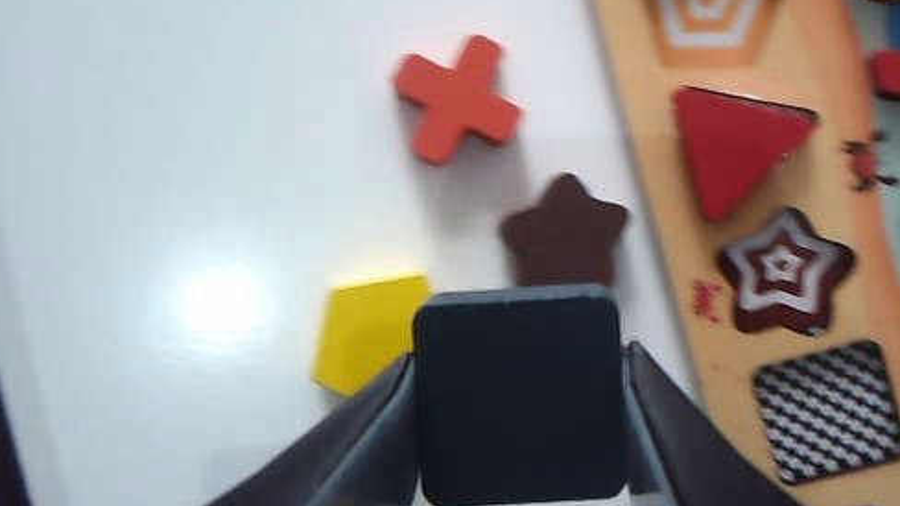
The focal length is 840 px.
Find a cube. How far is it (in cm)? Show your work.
Location: (521, 394)
Opposite edges: (513, 289), (525, 503)
Size in the image = √((525 - 513)² + (503 - 289)²) = 214 px
Real size ≈ 2.8 cm
Depth = focal length · real size / size in the image = 840 · 2.8 / 214 = 11.0 cm
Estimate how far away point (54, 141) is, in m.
0.22
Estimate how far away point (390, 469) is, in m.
0.10
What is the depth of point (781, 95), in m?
0.23
